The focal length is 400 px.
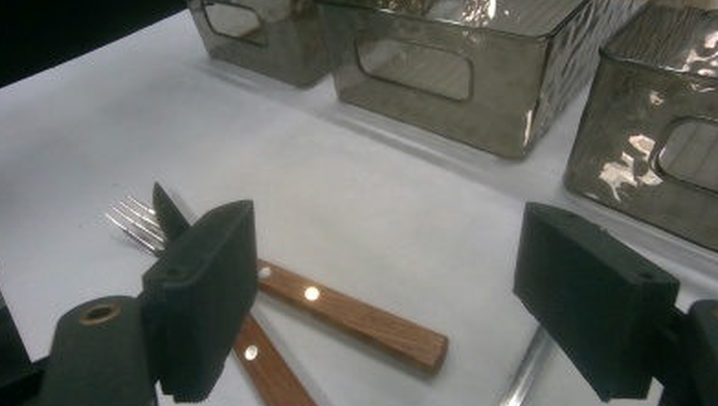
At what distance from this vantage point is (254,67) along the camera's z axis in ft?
1.17

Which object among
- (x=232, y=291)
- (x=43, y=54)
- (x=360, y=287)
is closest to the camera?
(x=232, y=291)

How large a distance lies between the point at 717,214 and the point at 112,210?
322 mm

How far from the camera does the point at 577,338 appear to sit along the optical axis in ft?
0.27

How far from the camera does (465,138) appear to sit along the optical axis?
0.25 m

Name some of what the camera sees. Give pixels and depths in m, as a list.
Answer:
- wood-handled knife (274, 377): 0.157 m

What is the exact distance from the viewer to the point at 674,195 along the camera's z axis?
0.572 ft

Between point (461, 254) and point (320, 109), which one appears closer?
point (461, 254)

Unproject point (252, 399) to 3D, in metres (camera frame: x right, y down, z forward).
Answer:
(-0.044, 0.080, 0.163)

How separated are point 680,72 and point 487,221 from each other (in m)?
0.10

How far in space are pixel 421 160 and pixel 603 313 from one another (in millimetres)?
183

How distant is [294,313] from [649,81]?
0.575ft

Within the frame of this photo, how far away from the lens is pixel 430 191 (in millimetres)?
231

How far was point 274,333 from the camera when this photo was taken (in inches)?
7.18

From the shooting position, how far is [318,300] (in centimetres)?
17.8

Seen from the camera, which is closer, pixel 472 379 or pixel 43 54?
pixel 472 379

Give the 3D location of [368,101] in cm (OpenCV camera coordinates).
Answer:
(0.6, -7.3, 28.7)

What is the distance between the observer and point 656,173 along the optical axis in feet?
0.57
